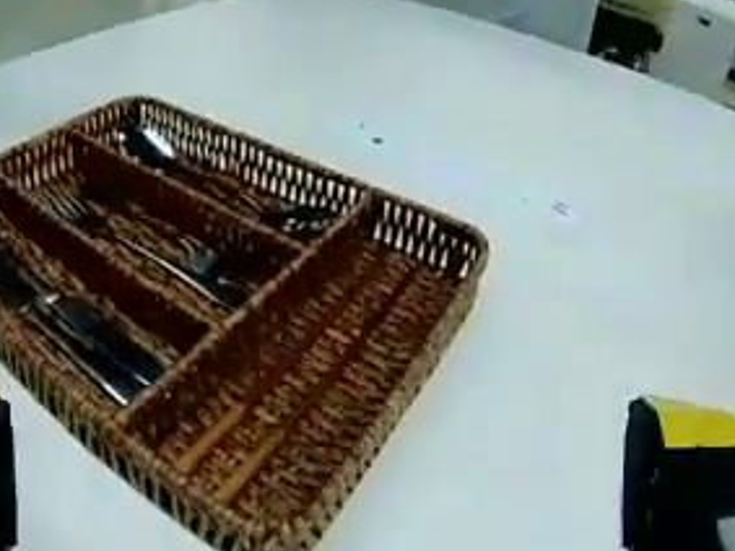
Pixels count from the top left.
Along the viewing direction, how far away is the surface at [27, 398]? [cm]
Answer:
Roughly 27.0 cm.
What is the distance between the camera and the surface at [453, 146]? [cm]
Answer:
It's roughly 56.2 cm from the lens.
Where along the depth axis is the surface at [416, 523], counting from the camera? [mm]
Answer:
Around 261 mm.
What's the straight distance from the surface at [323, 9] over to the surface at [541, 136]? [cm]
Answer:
That's roughly 51.8 cm.
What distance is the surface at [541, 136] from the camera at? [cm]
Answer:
About 61.1 cm from the camera.
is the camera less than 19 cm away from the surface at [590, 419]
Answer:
nope
